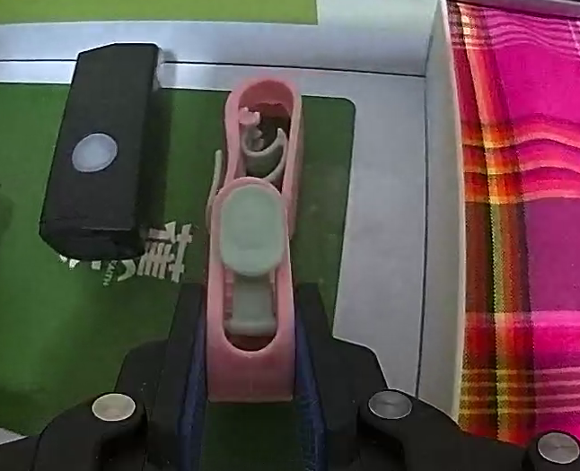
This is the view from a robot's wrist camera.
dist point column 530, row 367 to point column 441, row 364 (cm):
3.6
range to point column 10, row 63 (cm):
18.7
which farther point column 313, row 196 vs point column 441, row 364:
point column 313, row 196
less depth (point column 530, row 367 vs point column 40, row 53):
point column 530, row 367
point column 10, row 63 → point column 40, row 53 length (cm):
1.6
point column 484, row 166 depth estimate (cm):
15.8
